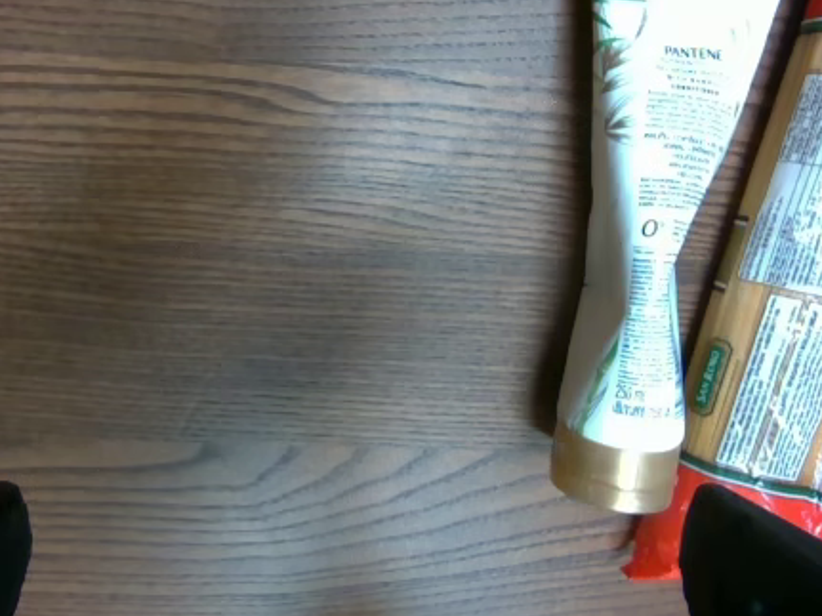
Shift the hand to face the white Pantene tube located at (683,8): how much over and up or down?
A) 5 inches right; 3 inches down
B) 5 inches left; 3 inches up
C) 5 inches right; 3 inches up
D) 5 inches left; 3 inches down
C

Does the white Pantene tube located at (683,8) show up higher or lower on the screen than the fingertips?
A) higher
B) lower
A

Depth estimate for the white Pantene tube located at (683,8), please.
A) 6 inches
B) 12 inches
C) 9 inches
C

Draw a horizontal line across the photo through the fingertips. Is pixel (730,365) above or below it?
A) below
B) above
B

